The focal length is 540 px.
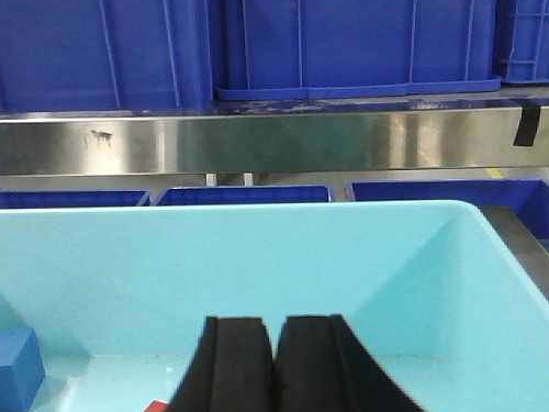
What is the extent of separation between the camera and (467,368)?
0.986 ft

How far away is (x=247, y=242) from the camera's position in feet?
1.06

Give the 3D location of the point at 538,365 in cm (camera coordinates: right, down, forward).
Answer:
(10.4, 6.3, 21.6)

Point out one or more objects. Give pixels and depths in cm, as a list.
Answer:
- pale-blue tub (250, 277): 32.9 cm

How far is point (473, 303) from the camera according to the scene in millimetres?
287

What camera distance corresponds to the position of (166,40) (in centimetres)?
57.5

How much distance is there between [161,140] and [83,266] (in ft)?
0.77

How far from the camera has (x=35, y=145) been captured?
0.55 meters

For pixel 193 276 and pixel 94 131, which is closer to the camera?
pixel 193 276

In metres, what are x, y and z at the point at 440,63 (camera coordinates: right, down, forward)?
(0.210, -0.181, 0.689)

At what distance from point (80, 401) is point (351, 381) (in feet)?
0.88

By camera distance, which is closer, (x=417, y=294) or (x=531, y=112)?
(x=417, y=294)

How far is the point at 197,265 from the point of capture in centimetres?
32.8

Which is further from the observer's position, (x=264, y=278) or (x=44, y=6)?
(x=44, y=6)

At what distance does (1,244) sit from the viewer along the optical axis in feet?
1.08

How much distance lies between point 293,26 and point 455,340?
47.2cm

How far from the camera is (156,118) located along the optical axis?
0.54 metres
